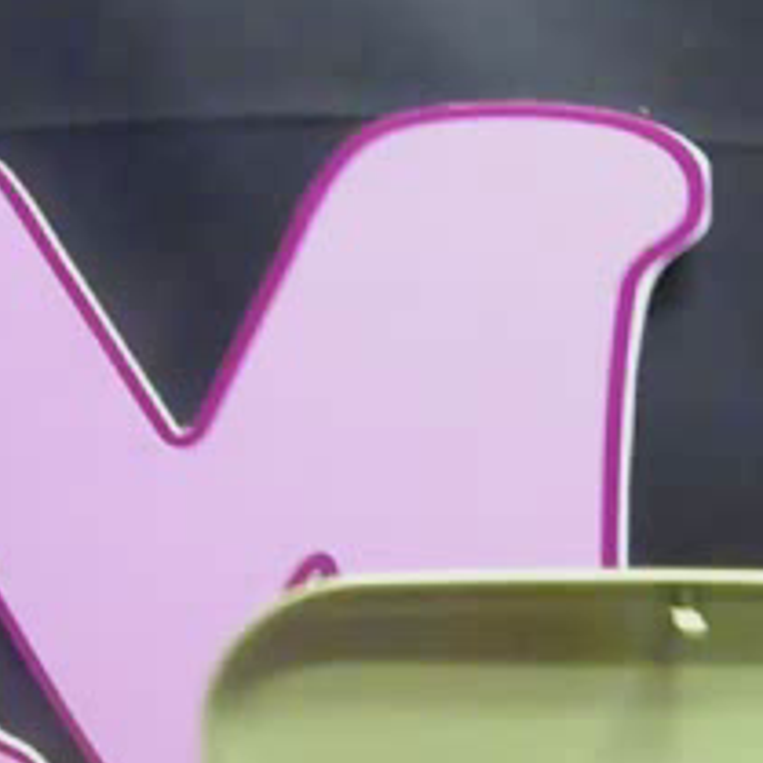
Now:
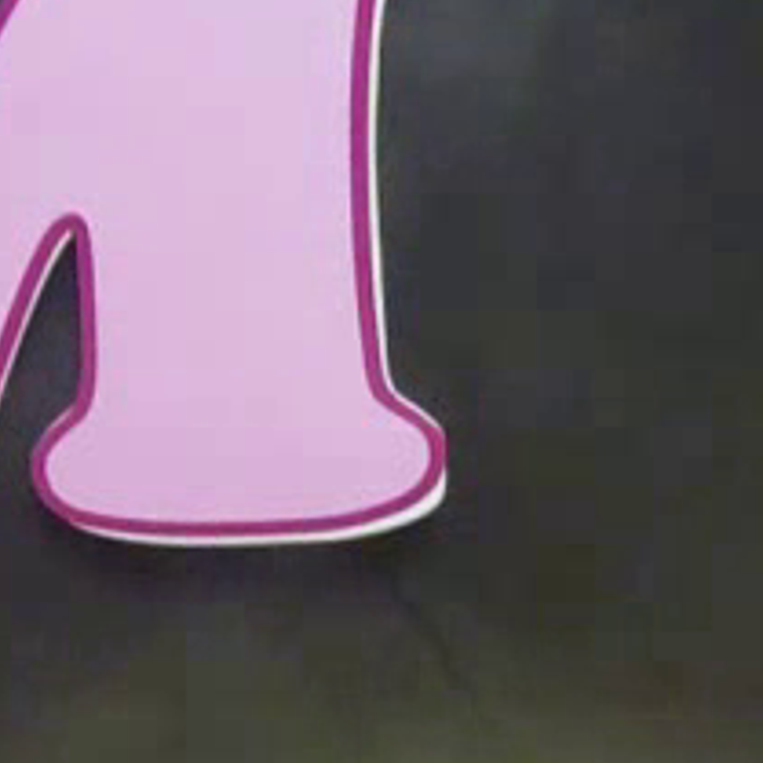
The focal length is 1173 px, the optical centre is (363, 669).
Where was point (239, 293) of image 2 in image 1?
hidden
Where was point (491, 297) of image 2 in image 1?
hidden
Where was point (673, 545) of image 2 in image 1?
out of view
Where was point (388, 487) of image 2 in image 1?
out of view
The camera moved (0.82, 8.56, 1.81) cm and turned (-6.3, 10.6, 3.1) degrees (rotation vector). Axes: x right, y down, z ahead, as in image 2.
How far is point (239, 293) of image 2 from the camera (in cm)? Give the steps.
In image 1: hidden, so can't triangulate
Depth ≈ 38.1 cm
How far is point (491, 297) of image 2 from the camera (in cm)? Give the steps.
In image 1: hidden, so can't triangulate
Depth ≈ 39.1 cm
